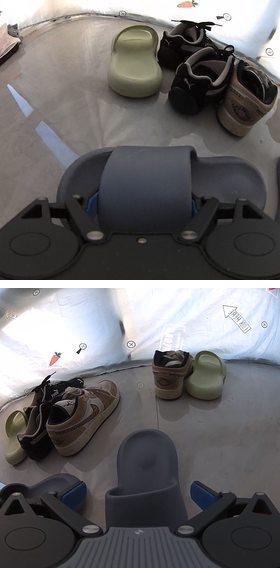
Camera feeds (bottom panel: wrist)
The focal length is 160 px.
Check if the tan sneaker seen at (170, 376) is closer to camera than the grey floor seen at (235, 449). no
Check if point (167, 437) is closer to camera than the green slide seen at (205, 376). yes
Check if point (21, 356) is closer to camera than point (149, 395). no
